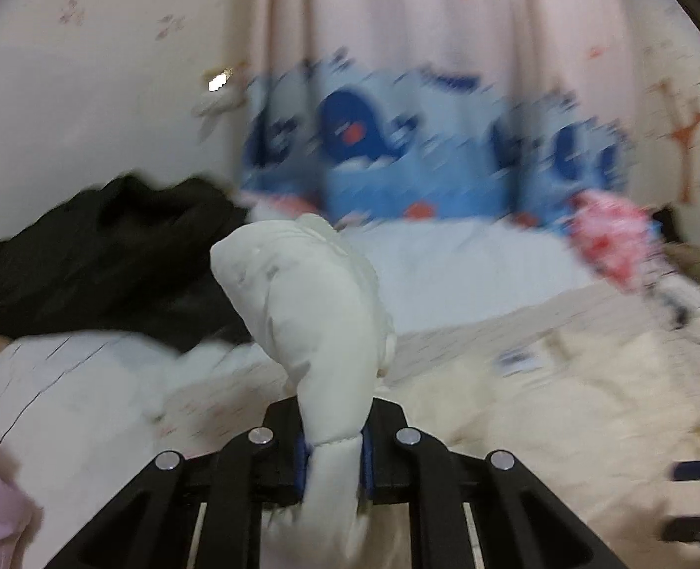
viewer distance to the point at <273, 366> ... 0.39 meters
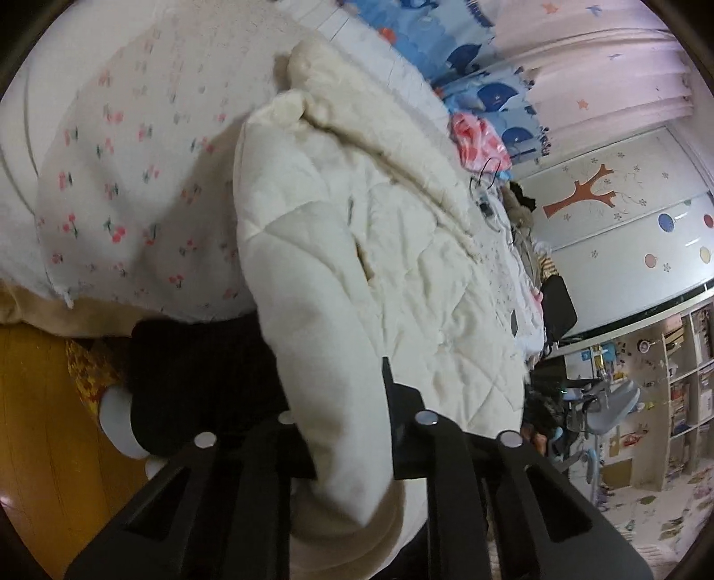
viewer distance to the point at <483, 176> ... 1.07 meters
